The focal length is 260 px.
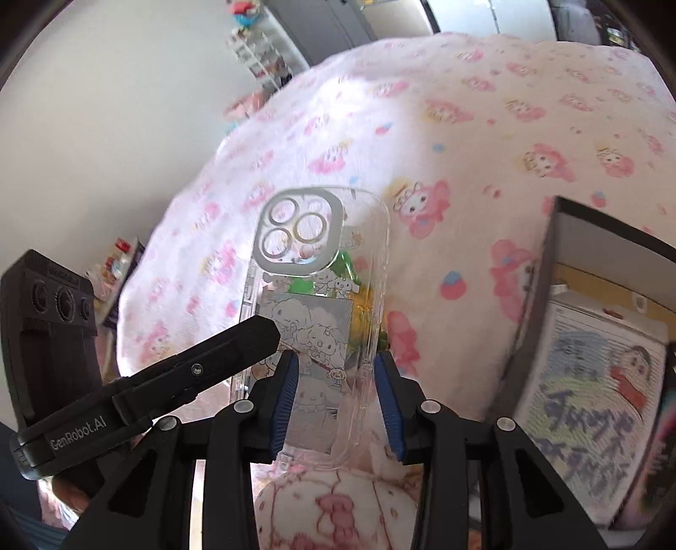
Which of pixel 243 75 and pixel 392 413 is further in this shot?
pixel 243 75

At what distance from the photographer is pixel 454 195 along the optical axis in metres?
0.288

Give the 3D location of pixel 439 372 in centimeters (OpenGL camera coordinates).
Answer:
(9.6, -7.7, -21.5)

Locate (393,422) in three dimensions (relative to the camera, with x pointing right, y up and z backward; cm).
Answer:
(2.0, -4.5, -7.8)

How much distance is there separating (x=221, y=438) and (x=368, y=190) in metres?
0.358

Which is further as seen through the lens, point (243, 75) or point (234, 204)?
point (243, 75)

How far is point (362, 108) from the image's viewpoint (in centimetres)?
45.4

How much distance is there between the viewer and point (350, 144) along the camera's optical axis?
429 millimetres

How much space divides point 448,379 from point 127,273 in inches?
59.82

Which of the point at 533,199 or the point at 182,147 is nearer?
the point at 533,199

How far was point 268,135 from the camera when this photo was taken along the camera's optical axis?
0.669 metres

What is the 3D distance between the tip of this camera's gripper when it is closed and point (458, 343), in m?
0.145

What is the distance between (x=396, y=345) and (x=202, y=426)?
0.205 m

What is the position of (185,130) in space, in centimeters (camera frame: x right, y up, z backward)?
(-117.3, 123.9, -152.3)

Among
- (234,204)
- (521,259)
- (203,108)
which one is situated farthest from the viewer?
(203,108)

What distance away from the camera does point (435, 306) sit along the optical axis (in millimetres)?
244

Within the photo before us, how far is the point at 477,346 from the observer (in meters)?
0.208

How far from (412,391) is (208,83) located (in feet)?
8.059

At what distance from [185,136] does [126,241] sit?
0.976 metres

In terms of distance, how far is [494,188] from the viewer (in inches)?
10.46

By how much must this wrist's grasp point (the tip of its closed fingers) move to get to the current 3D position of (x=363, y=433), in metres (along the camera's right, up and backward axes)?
(0.027, -0.099, -0.088)

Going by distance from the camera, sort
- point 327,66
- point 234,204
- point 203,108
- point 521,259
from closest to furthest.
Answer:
point 521,259 → point 234,204 → point 327,66 → point 203,108

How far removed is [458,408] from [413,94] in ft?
1.761

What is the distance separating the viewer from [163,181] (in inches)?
60.57

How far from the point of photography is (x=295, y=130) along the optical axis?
59.4 centimetres

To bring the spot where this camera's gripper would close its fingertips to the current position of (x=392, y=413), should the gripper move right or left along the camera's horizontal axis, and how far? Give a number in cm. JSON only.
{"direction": "right", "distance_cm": 1.9}

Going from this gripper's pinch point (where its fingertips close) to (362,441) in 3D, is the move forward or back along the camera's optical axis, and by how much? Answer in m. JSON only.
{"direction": "forward", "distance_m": 0.086}
